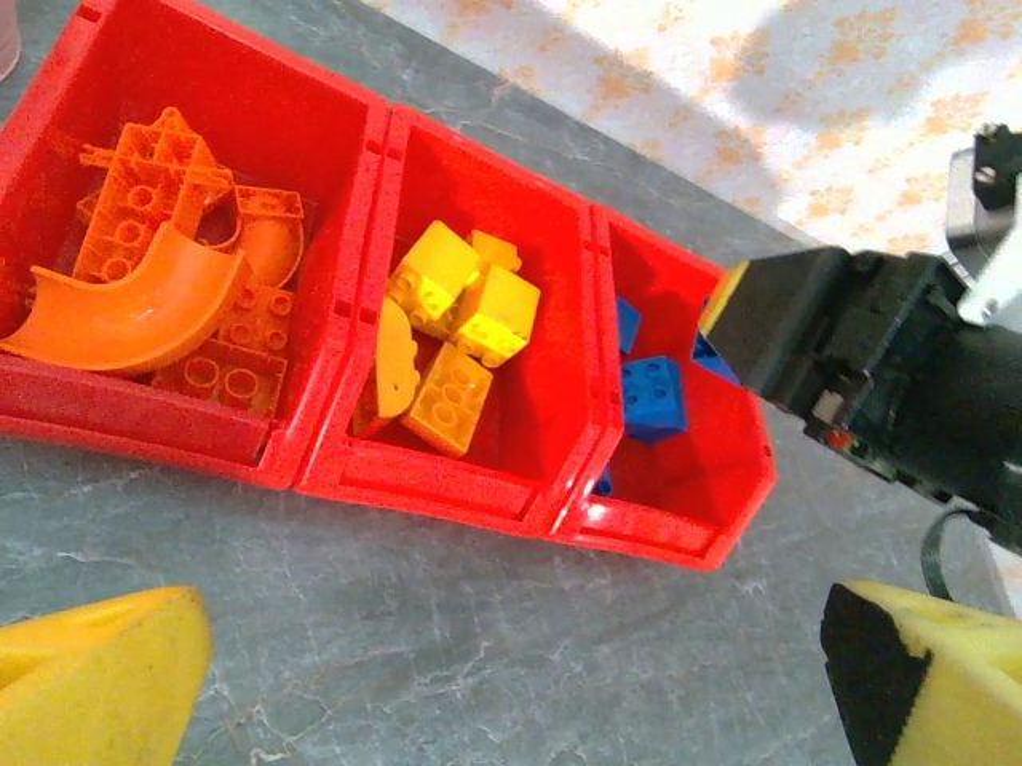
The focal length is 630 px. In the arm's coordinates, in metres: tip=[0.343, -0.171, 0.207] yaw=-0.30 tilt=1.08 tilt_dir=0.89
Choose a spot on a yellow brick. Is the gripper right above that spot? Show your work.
Yellow brick: pixel (449, 402)
Where the gripper would land: (226, 685)
Offset right in the picture ≈ 0.072 m
Offset up in the picture ≈ 0.127 m
Picture right, in the arm's axes = (cos(yaw), sin(yaw)) = (cos(-0.30), sin(-0.30)) = (0.955, -0.296)
Picture up, in the arm's axes = (-sin(yaw), cos(yaw)) = (0.296, 0.955)
Move = offset right × picture right + offset up × picture up = 0.072 × (0.955, -0.296) + 0.127 × (0.296, 0.955) = (0.106, 0.100) m
Goal = tip + move = (0.343, -0.171) + (0.106, 0.100) = (0.449, -0.071) m
Length of the move = √(0.106² + 0.100²) = 0.146 m
Lined up (within 0.02 m)? 0.146 ≥ 0.02, so no
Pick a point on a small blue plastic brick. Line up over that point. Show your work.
Small blue plastic brick: pixel (655, 399)
Where the gripper would land: (226, 685)
Offset right in the picture ≈ 0.207 m
Offset up in the picture ≈ 0.163 m
Picture right, in the arm's axes = (cos(yaw), sin(yaw)) = (cos(-0.30), sin(-0.30)) = (0.955, -0.296)
Picture up, in the arm's axes = (-sin(yaw), cos(yaw)) = (0.296, 0.955)
Move = offset right × picture right + offset up × picture up = 0.207 × (0.955, -0.296) + 0.163 × (0.296, 0.955) = (0.246, 0.094) m
Goal = tip + move = (0.343, -0.171) + (0.246, 0.094) = (0.589, -0.077) m
Length of the move = √(0.246² + 0.094²) = 0.263 m
Lined up already (within 0.02 m)? 0.263 ≥ 0.02, so no
